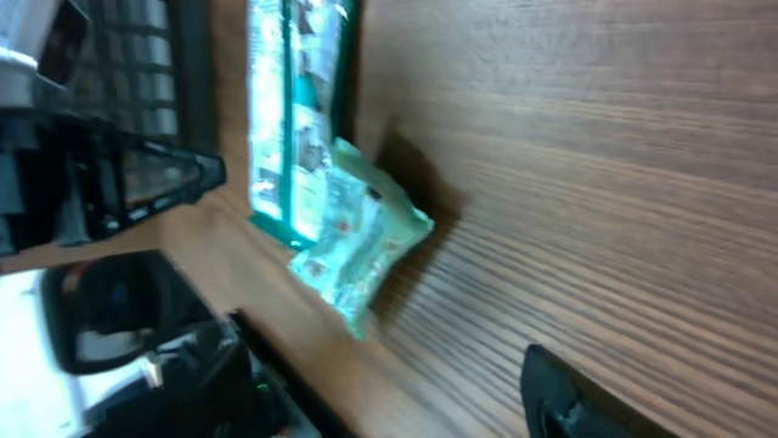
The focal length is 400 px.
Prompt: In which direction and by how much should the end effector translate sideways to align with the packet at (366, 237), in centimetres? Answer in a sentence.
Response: The lateral offset of the packet at (366, 237) from the gripper fingertips is 1.2 centimetres to the left.

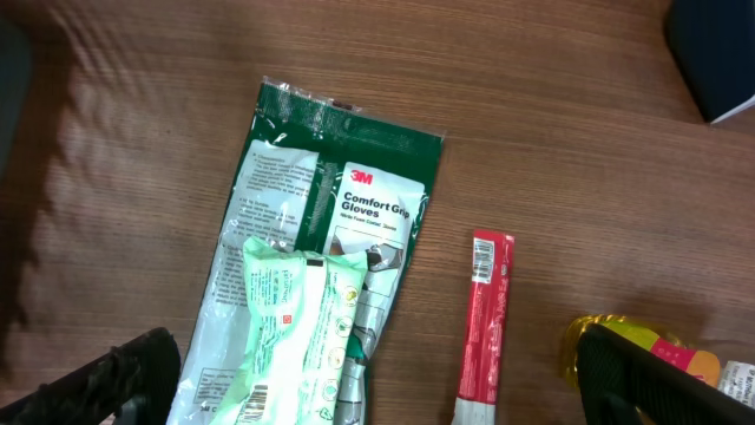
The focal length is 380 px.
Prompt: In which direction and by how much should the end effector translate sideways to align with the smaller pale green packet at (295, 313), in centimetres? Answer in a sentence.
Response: The lateral offset of the smaller pale green packet at (295, 313) from the gripper fingertips is 5.1 centimetres to the left.

